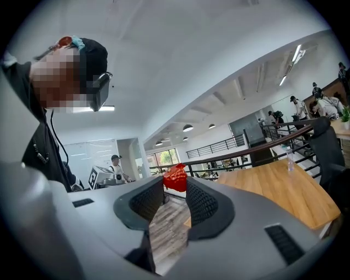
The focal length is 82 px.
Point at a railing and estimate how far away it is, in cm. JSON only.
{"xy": [246, 153], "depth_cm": 66.6}
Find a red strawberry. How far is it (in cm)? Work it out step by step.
Location: (175, 178)
Edge pixels: (174, 189), (176, 165)
Size in the image = √((176 − 174)² + (189 − 165)²) = 24 px
True size ≈ 3.2 cm
Depth = focal length × true size / size in the image = 82 × 3.2 / 24 = 10.9 cm
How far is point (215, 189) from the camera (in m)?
0.067
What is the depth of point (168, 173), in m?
0.107
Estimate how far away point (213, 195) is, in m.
0.059
